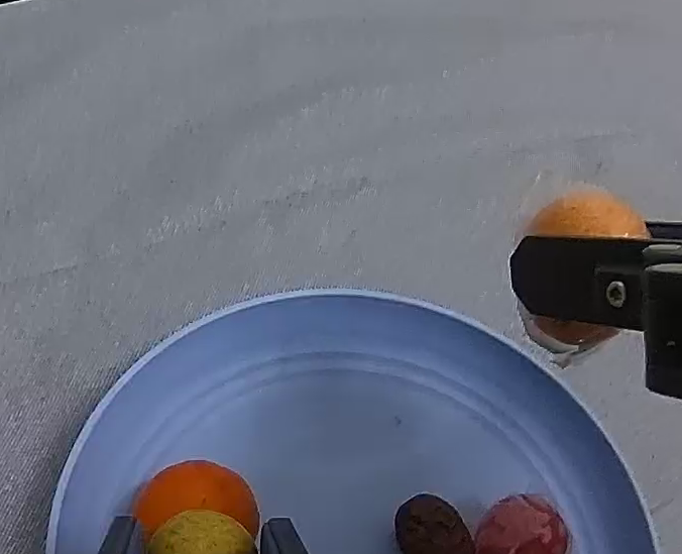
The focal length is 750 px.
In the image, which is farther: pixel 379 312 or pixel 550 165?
pixel 550 165

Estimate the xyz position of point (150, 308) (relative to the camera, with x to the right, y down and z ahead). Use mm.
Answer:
(-72, 11, 279)

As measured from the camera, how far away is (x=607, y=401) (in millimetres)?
305

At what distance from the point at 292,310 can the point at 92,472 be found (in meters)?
0.09

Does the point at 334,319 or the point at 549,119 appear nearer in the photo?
the point at 334,319

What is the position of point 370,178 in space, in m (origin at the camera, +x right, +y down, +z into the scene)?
(0.015, -0.047, 0.354)

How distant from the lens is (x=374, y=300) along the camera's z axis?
27.4 cm

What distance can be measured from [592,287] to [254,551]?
0.09m

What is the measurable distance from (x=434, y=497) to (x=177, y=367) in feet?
0.31

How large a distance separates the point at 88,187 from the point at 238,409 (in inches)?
4.93

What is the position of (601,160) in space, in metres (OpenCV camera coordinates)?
(0.153, -0.069, 0.416)

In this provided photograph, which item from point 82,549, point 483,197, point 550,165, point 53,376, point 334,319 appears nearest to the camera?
point 82,549

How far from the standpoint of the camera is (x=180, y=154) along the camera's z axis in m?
0.33

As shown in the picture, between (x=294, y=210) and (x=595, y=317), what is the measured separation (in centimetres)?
18.9

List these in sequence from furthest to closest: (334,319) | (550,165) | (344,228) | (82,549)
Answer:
(550,165) > (344,228) > (334,319) > (82,549)

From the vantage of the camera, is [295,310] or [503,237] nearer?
[295,310]

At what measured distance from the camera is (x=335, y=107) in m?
0.38

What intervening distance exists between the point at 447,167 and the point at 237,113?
107 mm

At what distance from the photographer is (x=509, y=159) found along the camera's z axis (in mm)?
391

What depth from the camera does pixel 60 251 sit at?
284 millimetres

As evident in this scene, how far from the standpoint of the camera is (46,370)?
251 millimetres

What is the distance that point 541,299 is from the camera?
174 millimetres

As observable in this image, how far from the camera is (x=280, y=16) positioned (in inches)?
16.84
